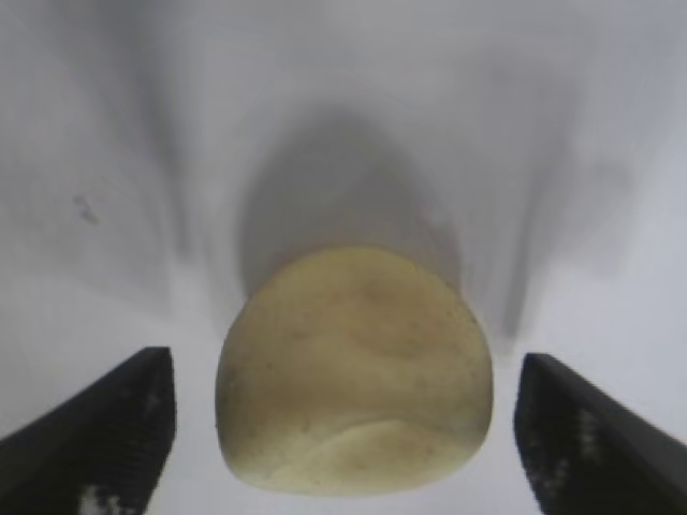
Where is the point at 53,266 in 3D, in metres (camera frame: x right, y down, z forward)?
(-0.073, 0.005, 0.137)

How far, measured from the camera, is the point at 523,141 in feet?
0.371

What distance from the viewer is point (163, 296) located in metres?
0.137

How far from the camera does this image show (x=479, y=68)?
0.109m

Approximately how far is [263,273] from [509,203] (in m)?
0.059

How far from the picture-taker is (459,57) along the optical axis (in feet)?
0.358

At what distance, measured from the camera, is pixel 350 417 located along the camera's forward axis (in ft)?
0.332

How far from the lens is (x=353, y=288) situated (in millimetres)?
113

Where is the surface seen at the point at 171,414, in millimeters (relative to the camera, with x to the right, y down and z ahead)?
(-38, 36, 118)

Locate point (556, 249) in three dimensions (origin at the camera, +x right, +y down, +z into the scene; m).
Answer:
(0.045, 0.001, 0.120)

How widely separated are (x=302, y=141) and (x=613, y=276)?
73 millimetres

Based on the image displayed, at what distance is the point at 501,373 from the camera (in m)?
0.133

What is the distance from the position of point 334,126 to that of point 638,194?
0.210 ft

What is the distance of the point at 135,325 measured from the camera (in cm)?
14.1

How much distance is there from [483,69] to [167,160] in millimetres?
71

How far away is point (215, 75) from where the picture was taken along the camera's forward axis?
116 mm

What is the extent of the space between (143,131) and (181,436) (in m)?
0.083
